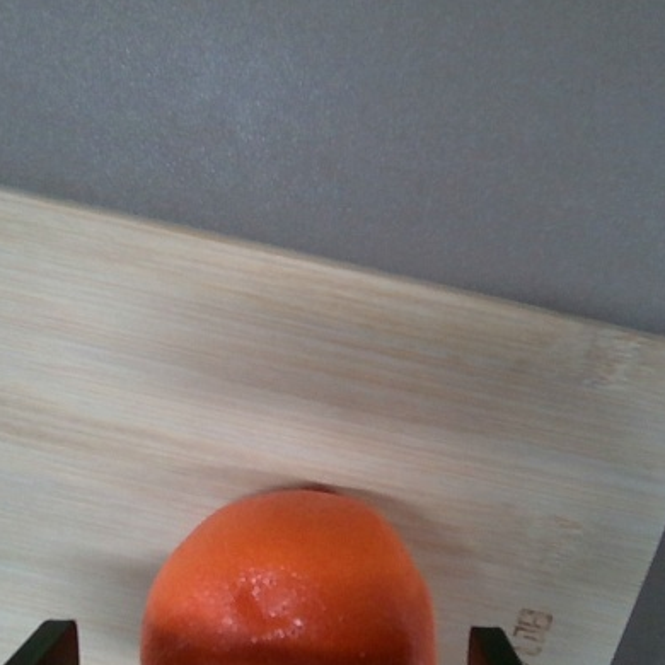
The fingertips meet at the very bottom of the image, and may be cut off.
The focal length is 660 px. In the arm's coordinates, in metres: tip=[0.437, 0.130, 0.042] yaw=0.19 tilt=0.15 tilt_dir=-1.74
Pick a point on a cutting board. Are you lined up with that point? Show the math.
Cutting board: pixel (24, 384)
Spot straight below the gripper: (274, 663)
Error right in the image ≈ -0.072 m
Error up in the image ≈ 0.065 m
Image right, in the arm's axes = (cos(yaw), sin(yaw)) = (cos(0.19), sin(0.19)) = (0.982, 0.189)
Image up, in the arm's axes = (-sin(yaw), cos(yaw)) = (-0.189, 0.982)
Move = error right · image right + error up · image up = -0.072 · (0.982, 0.189) + 0.065 · (-0.189, 0.982) = (-0.083, 0.050) m
Goal = tip + move = (0.437, 0.130) + (-0.083, 0.050) = (0.354, 0.180) m
Length of the move = √((-0.083)² + 0.050²) = 0.097 m
Lined up (within 0.02 m)? 0.097 ≥ 0.02, so no
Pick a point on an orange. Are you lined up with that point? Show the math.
Orange: pixel (289, 640)
Spot straight below the gripper: (274, 663)
Error right in the image ≈ 0.005 m
Error up in the image ≈ 0.016 m
Image right, in the arm's axes = (cos(yaw), sin(yaw)) = (cos(0.19), sin(0.19)) = (0.982, 0.189)
Image up, in the arm's axes = (-sin(yaw), cos(yaw)) = (-0.189, 0.982)
Move = error right · image right + error up · image up = 0.005 · (0.982, 0.189) + 0.016 · (-0.189, 0.982) = (0.002, 0.017) m
Goal = tip + move = (0.437, 0.130) + (0.002, 0.017) = (0.439, 0.147) m
Length of the move = √(0.002² + 0.017²) = 0.017 m
Lined up (within 0.02 m)? 0.017 < 0.02, so yes
